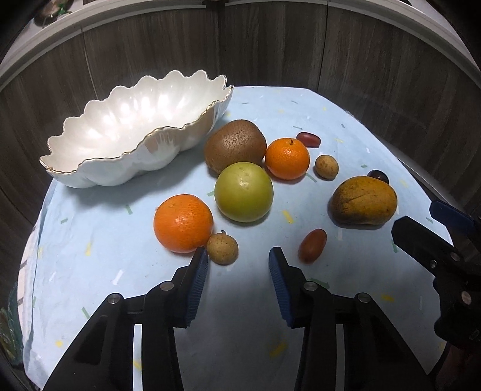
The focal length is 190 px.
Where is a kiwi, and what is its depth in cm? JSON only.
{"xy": [239, 140], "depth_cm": 16.2}
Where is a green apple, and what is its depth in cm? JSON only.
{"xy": [243, 190], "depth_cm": 13.2}
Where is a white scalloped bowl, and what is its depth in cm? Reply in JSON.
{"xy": [126, 135], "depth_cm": 25.1}
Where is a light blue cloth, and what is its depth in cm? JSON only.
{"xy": [97, 241], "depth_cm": 14.0}
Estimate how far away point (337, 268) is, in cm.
12.6
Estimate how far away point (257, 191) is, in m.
0.134
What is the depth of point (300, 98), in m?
0.338
